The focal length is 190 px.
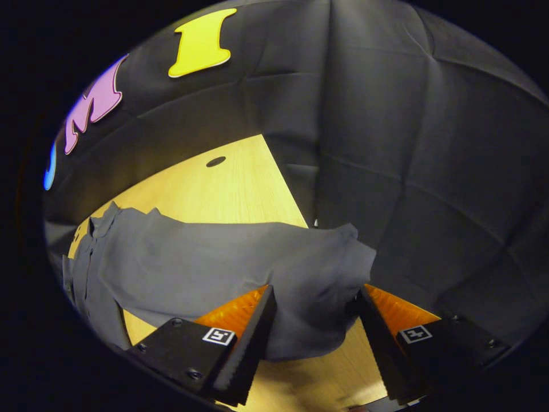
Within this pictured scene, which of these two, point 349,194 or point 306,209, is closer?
point 349,194

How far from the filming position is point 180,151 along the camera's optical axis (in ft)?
1.68

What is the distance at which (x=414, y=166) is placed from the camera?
304mm

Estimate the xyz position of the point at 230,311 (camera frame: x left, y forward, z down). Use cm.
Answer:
(3.0, 9.2, 7.0)

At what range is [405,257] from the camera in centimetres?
40.7

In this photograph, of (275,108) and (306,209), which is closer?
(275,108)

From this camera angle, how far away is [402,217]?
1.244 ft

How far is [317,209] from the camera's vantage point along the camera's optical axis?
69.7 centimetres

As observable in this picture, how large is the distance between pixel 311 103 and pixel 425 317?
23.07 inches

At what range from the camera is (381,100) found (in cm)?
29.4

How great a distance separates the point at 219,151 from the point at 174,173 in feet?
0.50

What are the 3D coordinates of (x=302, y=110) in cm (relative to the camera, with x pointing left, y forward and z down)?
(-6.9, 48.4, -32.8)

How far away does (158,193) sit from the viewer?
0.39 meters

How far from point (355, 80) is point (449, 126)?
0.844 ft

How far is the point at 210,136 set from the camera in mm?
507

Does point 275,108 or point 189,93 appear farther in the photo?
point 275,108

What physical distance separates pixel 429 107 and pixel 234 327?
44.9 centimetres

